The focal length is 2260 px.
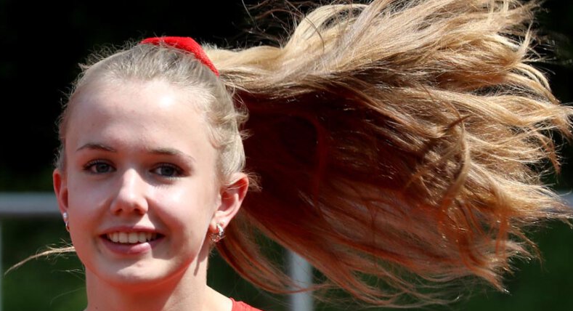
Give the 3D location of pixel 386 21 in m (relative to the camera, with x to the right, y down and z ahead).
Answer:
(0.26, -0.34, 5.82)

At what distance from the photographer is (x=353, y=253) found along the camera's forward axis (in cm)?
607

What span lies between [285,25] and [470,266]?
1053mm

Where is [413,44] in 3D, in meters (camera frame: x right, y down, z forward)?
(0.32, -0.28, 5.69)

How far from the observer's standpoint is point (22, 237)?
1073cm

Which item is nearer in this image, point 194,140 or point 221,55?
point 194,140

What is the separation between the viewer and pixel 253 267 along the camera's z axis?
19.7 ft

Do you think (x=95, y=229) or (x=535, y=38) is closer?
(x=95, y=229)

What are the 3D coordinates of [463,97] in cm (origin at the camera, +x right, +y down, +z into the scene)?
(45, -15, 575)

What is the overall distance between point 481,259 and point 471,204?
17cm

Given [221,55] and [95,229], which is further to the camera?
[221,55]

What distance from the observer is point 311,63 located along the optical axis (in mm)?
5786

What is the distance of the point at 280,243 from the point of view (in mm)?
6015

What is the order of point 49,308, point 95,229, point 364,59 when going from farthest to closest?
point 49,308, point 364,59, point 95,229

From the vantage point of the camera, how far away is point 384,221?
19.6ft

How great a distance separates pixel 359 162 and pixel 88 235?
4.56 ft

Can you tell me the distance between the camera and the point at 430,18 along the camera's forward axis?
581cm

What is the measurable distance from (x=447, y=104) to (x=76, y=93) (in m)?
1.16

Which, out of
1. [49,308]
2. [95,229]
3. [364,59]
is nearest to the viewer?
[95,229]

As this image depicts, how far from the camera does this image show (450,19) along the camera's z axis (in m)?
5.78

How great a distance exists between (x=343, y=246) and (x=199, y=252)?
113cm

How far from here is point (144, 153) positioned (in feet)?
15.0

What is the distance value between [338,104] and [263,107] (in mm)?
194
